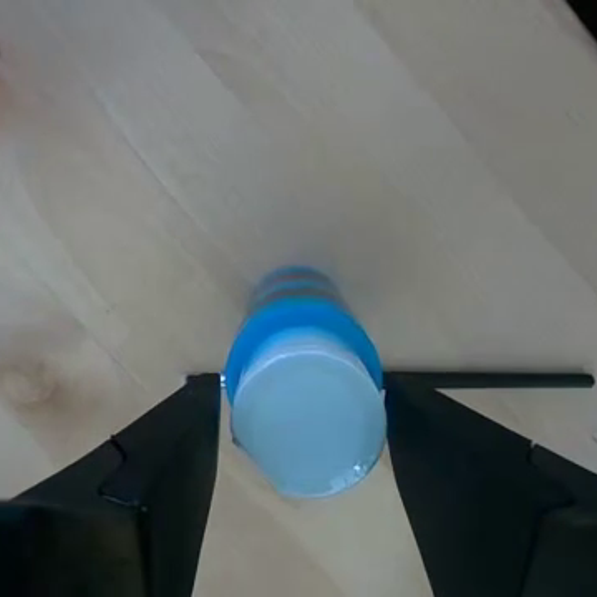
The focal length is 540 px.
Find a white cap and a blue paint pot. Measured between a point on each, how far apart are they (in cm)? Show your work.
White cap: pixel (307, 405), depth ≈ 9.2 cm
Blue paint pot: pixel (304, 372), depth ≈ 9.3 cm
Gap in the image plane ≈ 0.6 cm
Depth gap = 9.3 - 9.2 = 0.1 cm
Total distance = sqrt(gap in the image plane^2 + depth gap^2) = sqrt(0.6^2 + 0.1^2) = 0.6 cm
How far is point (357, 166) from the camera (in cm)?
17.9
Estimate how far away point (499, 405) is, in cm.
19.1
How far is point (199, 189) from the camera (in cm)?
18.4
